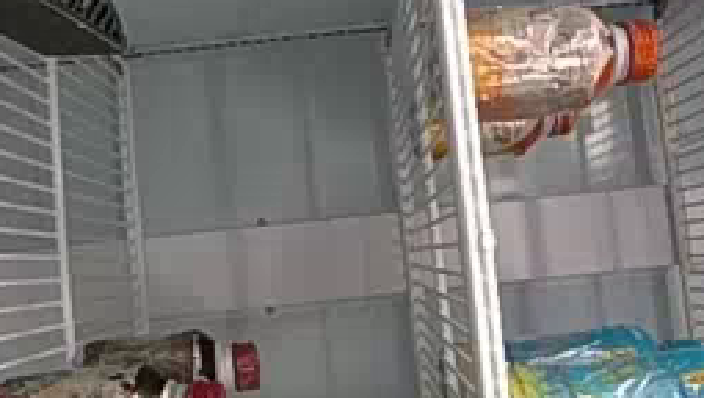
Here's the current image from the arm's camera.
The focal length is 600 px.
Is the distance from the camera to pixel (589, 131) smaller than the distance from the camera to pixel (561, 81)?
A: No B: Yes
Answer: A: No
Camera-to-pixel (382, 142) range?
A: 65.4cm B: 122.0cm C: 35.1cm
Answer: A: 65.4cm
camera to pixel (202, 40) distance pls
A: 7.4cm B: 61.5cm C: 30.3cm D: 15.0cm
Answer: B: 61.5cm
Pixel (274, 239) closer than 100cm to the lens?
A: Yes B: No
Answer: A: Yes
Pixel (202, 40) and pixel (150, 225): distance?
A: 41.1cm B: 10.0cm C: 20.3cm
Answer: C: 20.3cm
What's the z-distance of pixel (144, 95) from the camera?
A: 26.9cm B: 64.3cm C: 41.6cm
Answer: B: 64.3cm
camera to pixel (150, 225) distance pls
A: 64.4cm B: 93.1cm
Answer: A: 64.4cm
